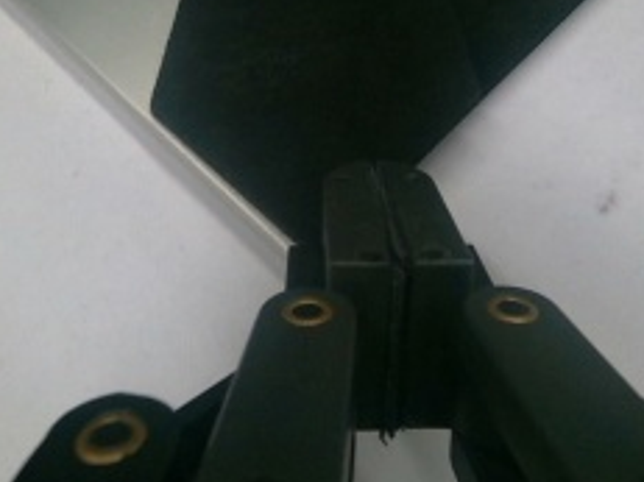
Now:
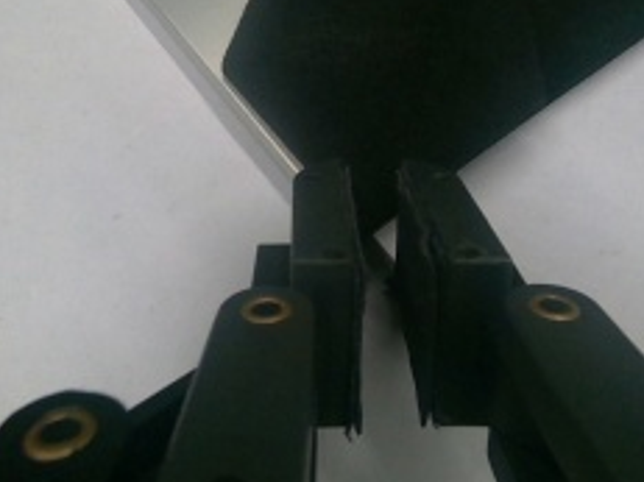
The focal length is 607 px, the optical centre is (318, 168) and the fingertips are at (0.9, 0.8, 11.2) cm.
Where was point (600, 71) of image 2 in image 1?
[533, 51]
